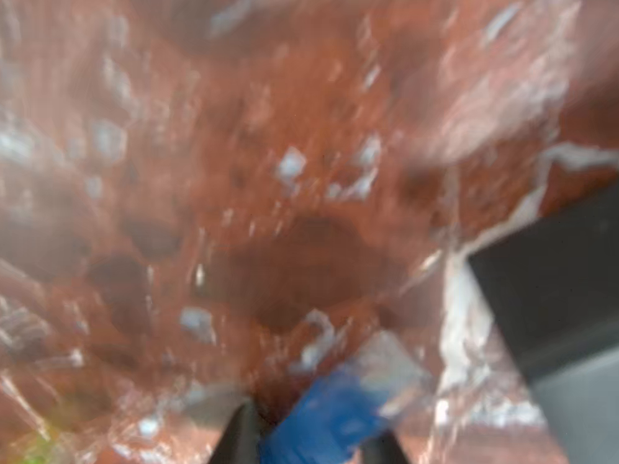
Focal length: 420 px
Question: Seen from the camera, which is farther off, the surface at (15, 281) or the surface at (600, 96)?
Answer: The surface at (15, 281) is more distant.

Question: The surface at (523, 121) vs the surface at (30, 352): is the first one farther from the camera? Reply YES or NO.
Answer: NO

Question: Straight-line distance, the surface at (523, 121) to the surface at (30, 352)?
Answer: Best guess: 4.2 inches.

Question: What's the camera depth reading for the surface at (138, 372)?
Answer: Looks like 3.7 inches.

